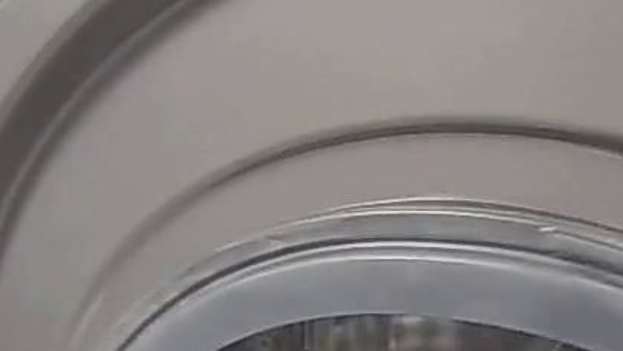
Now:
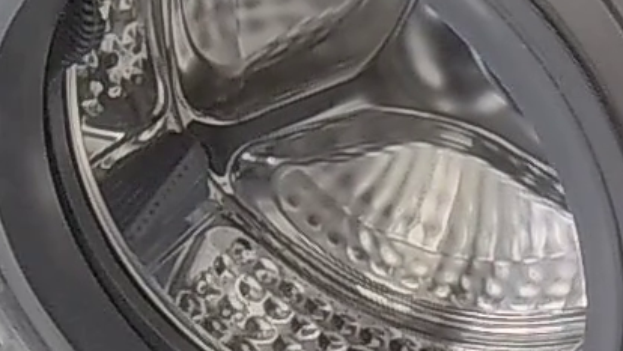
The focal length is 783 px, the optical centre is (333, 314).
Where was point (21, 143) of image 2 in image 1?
out of view
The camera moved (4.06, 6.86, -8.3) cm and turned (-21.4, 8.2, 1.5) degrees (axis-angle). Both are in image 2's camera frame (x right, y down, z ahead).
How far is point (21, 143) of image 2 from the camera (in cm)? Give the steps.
In image 1: out of view, so can't triangulate
Estimated depth ≈ 37.3 cm
